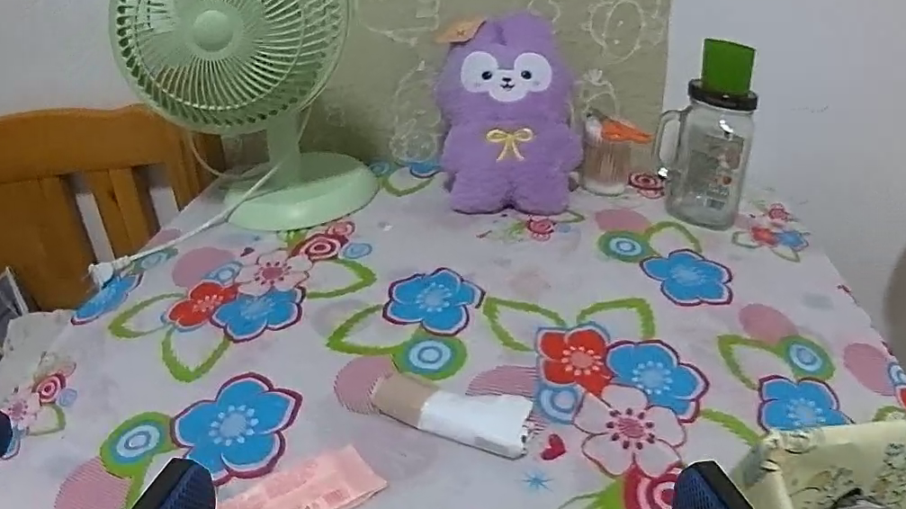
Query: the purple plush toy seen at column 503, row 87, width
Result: roughly 13 centimeters
